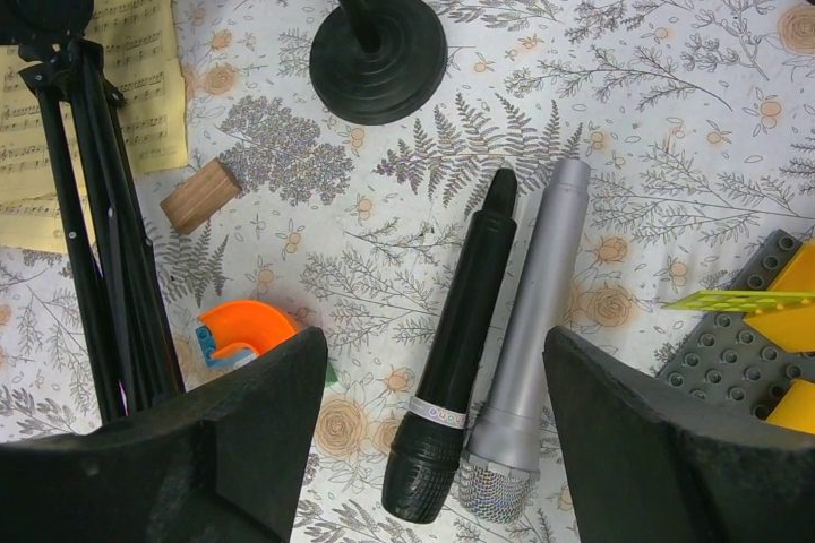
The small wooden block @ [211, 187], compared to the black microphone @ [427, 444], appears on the left side in the image.
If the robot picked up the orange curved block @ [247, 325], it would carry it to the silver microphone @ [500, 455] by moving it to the right in the frame.
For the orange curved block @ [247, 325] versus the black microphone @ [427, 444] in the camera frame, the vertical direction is up.
